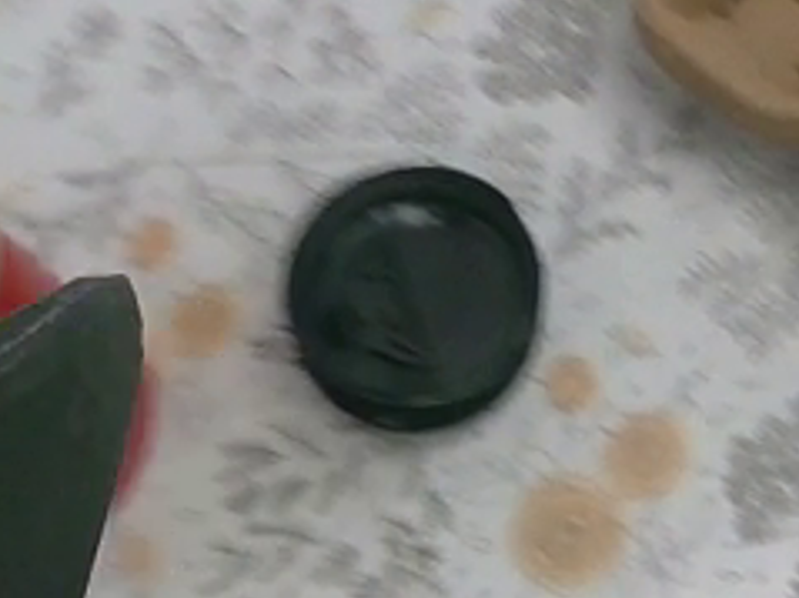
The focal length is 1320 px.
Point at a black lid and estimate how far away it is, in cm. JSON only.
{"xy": [416, 285], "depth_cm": 47.4}
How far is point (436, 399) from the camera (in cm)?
45.4
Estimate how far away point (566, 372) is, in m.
0.496
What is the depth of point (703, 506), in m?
0.476
